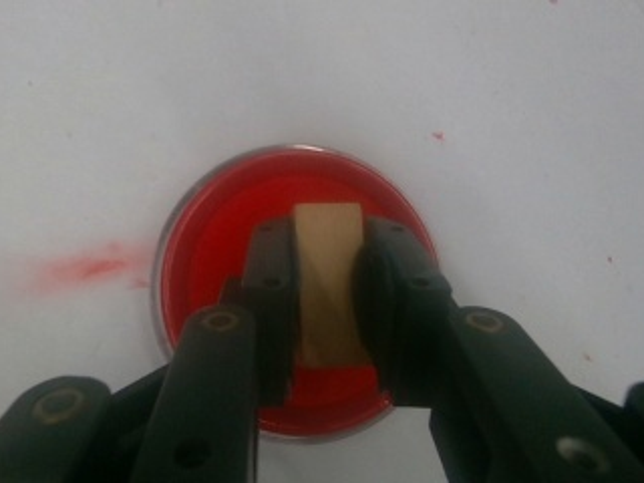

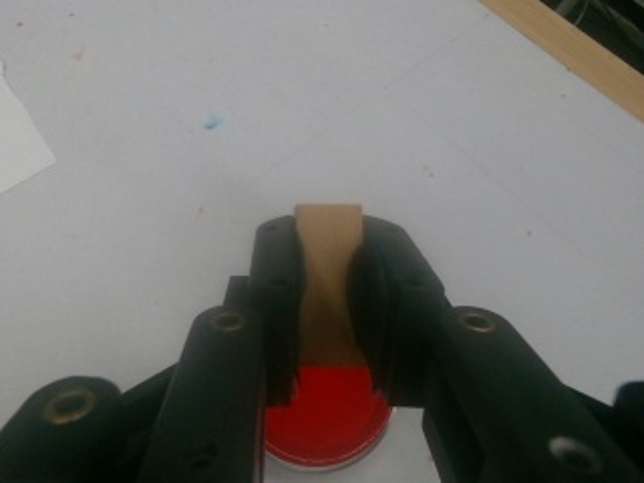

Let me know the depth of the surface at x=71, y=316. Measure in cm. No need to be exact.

19 centimeters

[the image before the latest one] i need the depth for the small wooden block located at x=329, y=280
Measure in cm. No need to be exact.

9 centimeters

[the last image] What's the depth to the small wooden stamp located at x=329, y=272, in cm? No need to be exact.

10 centimeters

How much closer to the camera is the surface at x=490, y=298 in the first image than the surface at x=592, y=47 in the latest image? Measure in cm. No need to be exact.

27 centimeters

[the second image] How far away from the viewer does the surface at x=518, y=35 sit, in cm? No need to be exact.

37 centimeters

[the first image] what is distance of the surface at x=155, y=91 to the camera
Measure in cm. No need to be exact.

13 centimeters

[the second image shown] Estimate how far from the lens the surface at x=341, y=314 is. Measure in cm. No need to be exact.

10 centimeters

